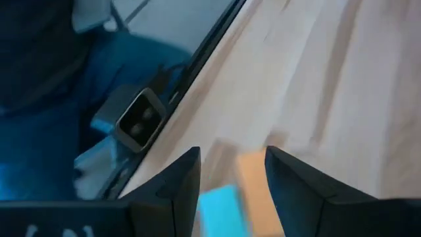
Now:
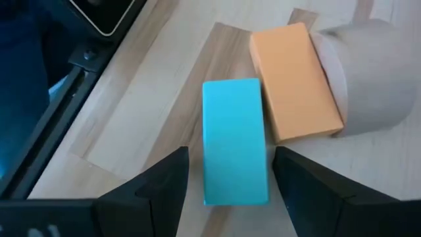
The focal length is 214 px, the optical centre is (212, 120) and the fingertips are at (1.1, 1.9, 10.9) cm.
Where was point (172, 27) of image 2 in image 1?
[186, 140]
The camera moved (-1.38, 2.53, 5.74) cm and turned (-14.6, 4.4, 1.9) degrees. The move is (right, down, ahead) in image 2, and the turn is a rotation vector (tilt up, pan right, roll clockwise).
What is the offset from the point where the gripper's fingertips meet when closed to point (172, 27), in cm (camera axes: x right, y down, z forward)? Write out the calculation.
In image 1: (186, 140)
Lens distortion: small
Corrected for the turn = (186, 140) rotated by (14.6, -4.4, -1.9) degrees = (169, 86)
Shift in y = 86 - 27 = 59 px
Pixels from centre = 86 - 120 = -34 px
Depth = (focal length * move down - pixels from centre * move ahead) / shift = (214 * 2.53 - (-34) * 5.74) / 59 = (541.42 - (-195.16)) / 59 = 736.58 / 59 = 12.5 cm
Right of the camera = (x - centre x) * depth / focal length = (172 - 212) * 12.5 / 214 = -2.3 cm
Down from the camera = (y - centre y) * depth / focal length = (27 - 120) * 12.5 / 214 = -5.4 cm
From the fingertips = (right, down, depth) - fingertips = (-2.3, -5.4, 12.5) - (1.1, 1.9, 10.9) = (-3.4, -7.3, 1.6) cm
If I closed now, would that point be between the fingertips? no
